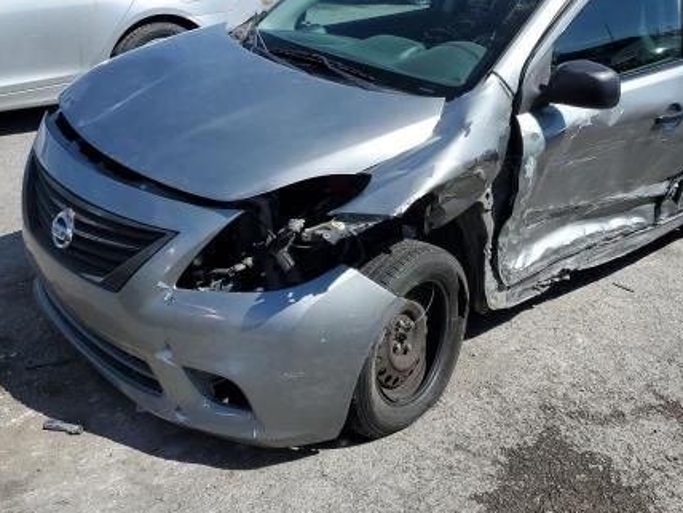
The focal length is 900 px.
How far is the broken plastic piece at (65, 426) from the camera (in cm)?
307.4
